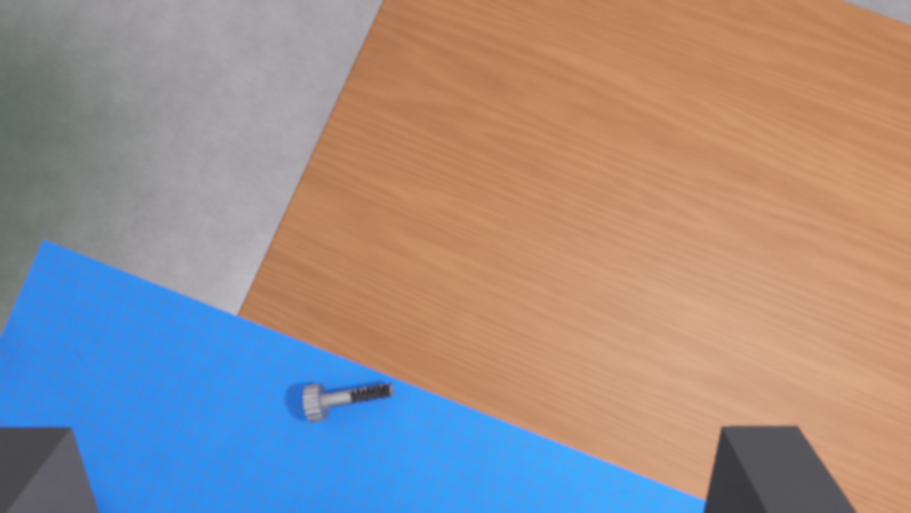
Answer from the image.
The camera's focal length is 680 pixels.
Pixel (262, 493): lateral and vertical shift needed to align the TCP in cm? Digits only. Positive means right and up.
Answer:
(-11.6, -24.6)
would 50cm of forward travel leave the gripper short of the bolt
Yes or no?
Answer:
no
What's the camera depth reading for pixel (454, 364) in cm? Digits only.
Answer:
44.1
Suppose you drive the end effector forward by 10cm. Would you still come up short of pixel (79, 261)? Yes or no?
Answer:
yes
I'm aiming for the bolt: left or right from here?
Answer:
left
